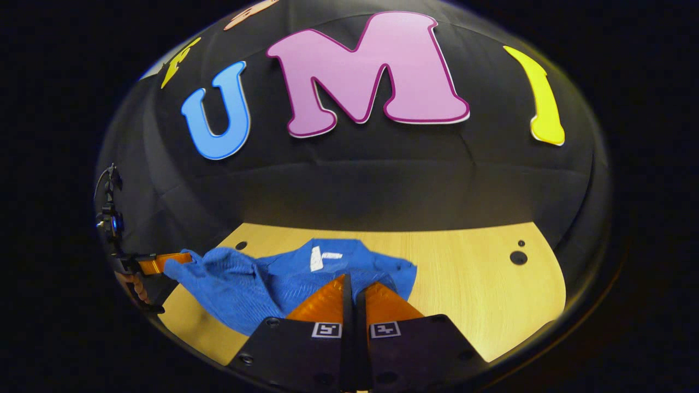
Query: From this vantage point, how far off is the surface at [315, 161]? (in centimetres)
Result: Depth: 35.1 centimetres.
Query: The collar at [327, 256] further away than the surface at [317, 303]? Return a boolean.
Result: true
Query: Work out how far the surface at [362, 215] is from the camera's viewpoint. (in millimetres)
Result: 422 millimetres or so.
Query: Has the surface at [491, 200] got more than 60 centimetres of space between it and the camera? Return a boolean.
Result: false
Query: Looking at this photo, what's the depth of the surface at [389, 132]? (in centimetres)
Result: It's roughly 28.1 centimetres from the lens.
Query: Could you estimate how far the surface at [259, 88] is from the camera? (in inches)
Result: 10.3 inches.
